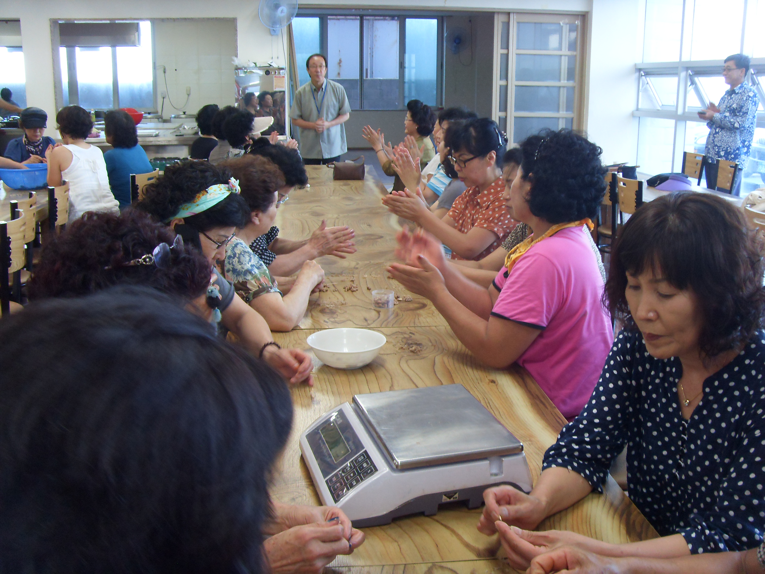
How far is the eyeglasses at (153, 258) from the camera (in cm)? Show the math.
Edge pixels: (120, 265), (179, 234)
Real size ≈ 12.8 cm
Size in pixels = √((179 - 120)² + (265 - 234)²) = 67 px
Focal length ≈ 860 px
Distance = focal length × real size / size in pixels = 860 × 12.8 / 67 = 164.3 cm
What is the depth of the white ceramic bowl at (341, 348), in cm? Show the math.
Edge pixels: (306, 340), (385, 343)
Real size ≈ 20.2 cm
Size in pixels = √((385 - 306)² + (343 - 340)²) = 79 px
Distance = focal length × real size / size in pixels = 860 × 20.2 / 79 = 219.9 cm
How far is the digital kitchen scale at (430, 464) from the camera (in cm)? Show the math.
Edge pixels: (310, 476), (518, 439)
Real size ≈ 39.1 cm
Size in pixels = √((518 - 310)² + (476 - 439)²) = 211 px
Distance = focal length × real size / size in pixels = 860 × 39.1 / 211 = 159.4 cm
